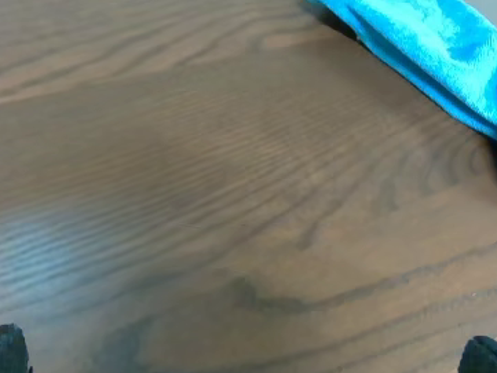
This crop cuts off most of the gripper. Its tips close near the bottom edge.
For the next grasp on the blue cloth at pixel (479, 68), shift left or shift right?
Answer:
Right
End effector frame, image vertical: up or down toward the blue cloth?
Answer:
Up
How much reach is still needed along the approach axis to get level with the blue cloth? Round it.
Answer:
31 cm
